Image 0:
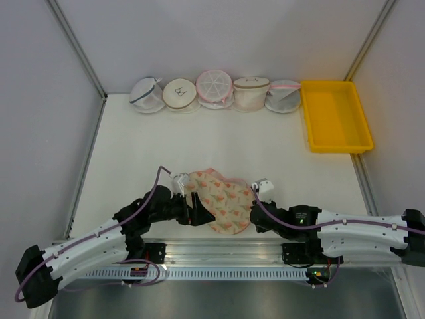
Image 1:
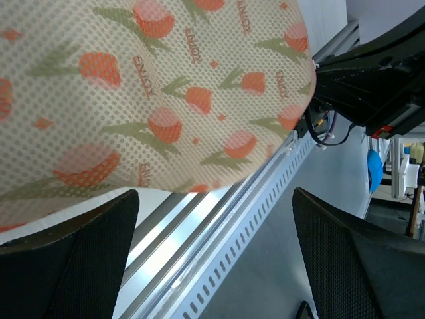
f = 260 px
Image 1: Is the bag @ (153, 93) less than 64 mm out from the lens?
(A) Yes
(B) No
(B)
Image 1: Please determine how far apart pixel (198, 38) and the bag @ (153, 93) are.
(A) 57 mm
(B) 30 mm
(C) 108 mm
(A)
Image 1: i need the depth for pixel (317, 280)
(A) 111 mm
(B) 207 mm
(A)
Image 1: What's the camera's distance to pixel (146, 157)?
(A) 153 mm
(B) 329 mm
(A)
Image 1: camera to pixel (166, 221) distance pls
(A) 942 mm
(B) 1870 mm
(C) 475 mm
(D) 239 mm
(D)
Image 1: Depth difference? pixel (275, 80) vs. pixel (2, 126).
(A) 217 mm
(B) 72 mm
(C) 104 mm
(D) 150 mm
(C)
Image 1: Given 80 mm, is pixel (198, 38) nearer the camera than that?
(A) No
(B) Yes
(A)
